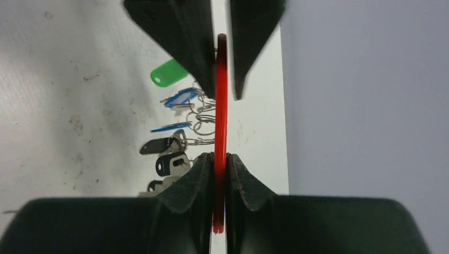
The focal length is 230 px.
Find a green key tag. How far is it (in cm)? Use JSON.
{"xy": [169, 73], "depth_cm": 30.0}
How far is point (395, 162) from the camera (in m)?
0.528
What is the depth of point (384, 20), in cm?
44.8
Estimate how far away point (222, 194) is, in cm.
12.1
